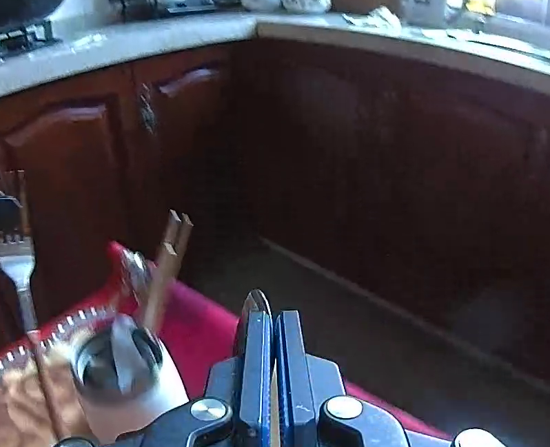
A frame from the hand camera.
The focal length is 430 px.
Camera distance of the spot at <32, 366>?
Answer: 0.459 meters.
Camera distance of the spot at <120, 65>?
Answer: 0.856 meters.
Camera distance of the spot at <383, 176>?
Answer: 1.039 meters.
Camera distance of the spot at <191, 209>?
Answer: 1.212 meters.
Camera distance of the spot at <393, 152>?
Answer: 0.992 meters.
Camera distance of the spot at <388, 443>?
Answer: 0.068 meters.
